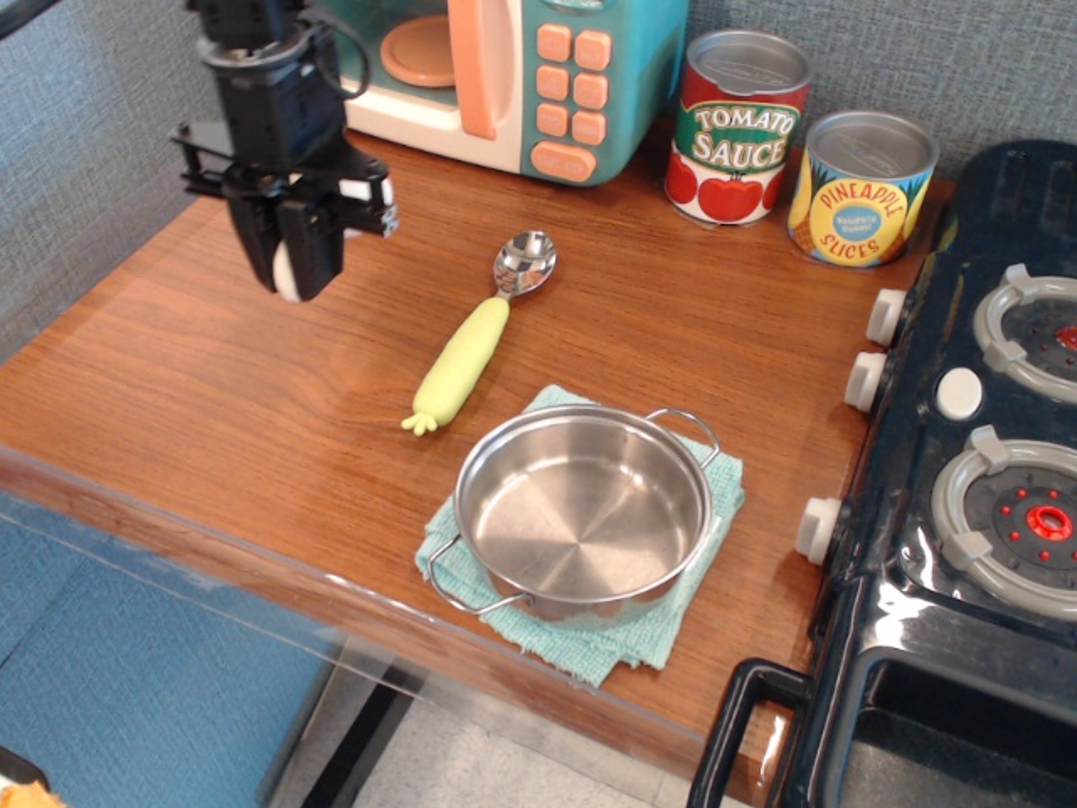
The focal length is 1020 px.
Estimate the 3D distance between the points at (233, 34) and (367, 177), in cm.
7.1
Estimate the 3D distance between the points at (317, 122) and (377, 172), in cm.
4.0
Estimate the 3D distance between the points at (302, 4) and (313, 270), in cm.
10.9
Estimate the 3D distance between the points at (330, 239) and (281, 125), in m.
0.064
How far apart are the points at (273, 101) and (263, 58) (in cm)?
1.8
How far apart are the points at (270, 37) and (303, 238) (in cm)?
8.2
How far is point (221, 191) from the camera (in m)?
0.445
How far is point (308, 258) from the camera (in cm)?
43.6
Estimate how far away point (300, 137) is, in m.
0.413
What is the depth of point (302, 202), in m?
0.419
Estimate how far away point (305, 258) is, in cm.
43.7
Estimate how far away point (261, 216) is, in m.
0.439
